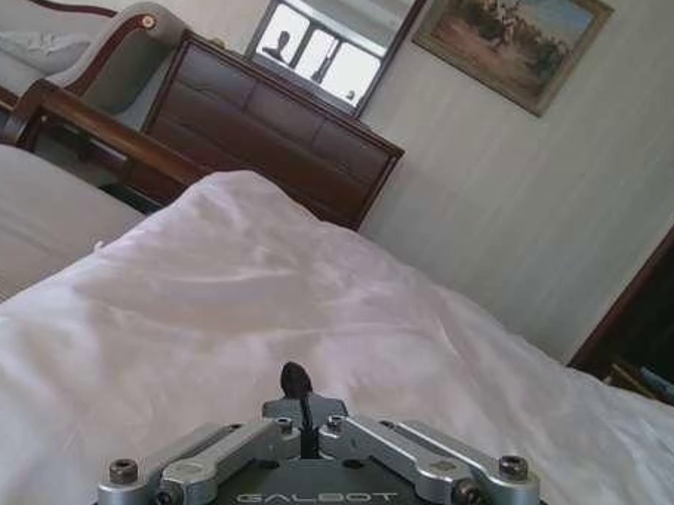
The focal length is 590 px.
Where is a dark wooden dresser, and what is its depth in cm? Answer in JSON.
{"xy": [227, 113], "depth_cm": 270.7}
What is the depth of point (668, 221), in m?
3.139
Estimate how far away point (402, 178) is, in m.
3.211
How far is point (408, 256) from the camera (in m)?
3.317
